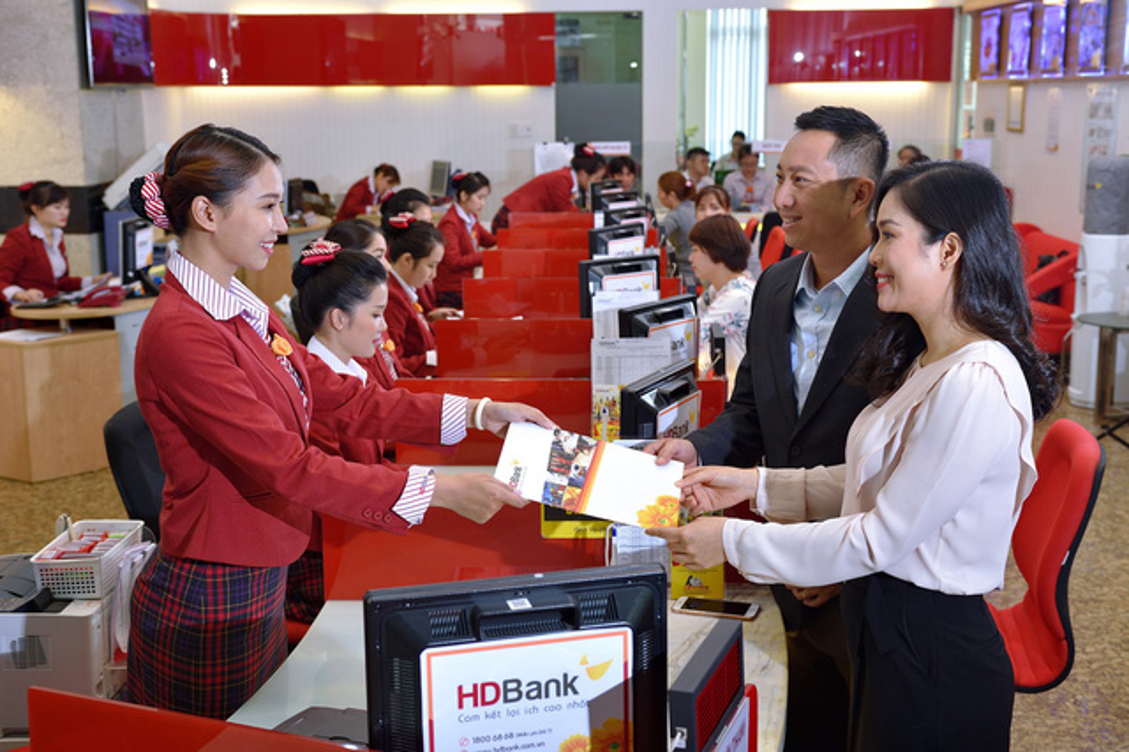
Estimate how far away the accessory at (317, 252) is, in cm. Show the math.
Opposite edges: (299, 263), (340, 246)
Physical size ≈ 9.1 cm
Apparent size = sqrt((340 - 299)^2 + (263 - 246)^2) = 44 px
Focal length ≈ 1570 px
Distance from the camera = focal length * physical size / apparent size = 1570 * 9.1 / 44 = 324.7 cm
